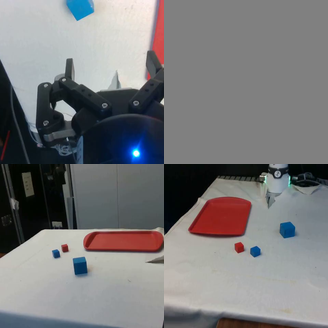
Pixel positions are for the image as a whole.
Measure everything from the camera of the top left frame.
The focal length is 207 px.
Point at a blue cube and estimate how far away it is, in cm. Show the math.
Position in the image: (79, 8)
Opposite edges: (69, 10), (94, 10)
Size in pixels = 94 - 69 = 25 px
True size: about 5.7 cm
Depth = focal length * true size / size in pixels = 207 * 5.7 / 25 = 47.2 cm
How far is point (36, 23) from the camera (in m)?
0.577
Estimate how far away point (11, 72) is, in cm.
71.3
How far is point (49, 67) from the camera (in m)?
0.692
